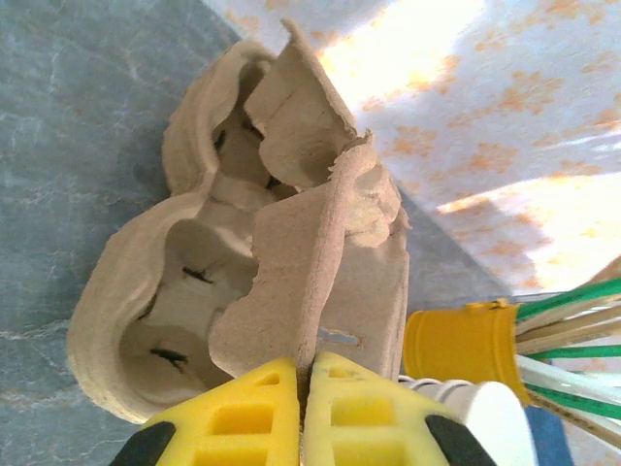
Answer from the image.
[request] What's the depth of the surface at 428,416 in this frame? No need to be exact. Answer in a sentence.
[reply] The distance from the camera to the surface at 428,416 is 6 cm.
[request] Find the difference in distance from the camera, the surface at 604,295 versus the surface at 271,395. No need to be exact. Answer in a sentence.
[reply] The difference in camera distance, the surface at 604,295 minus the surface at 271,395, is 26 cm.
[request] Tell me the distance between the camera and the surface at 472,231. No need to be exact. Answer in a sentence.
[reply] Seen from the camera, the surface at 472,231 lies at a depth of 58 cm.
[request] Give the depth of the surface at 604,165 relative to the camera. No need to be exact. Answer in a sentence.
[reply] The distance between the lens and the surface at 604,165 is 42 cm.
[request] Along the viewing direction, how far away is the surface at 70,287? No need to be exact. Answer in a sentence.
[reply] The camera sees the surface at 70,287 at a depth of 21 cm.
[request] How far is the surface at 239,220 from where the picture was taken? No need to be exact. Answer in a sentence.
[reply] The range from the camera to the surface at 239,220 is 20 cm.
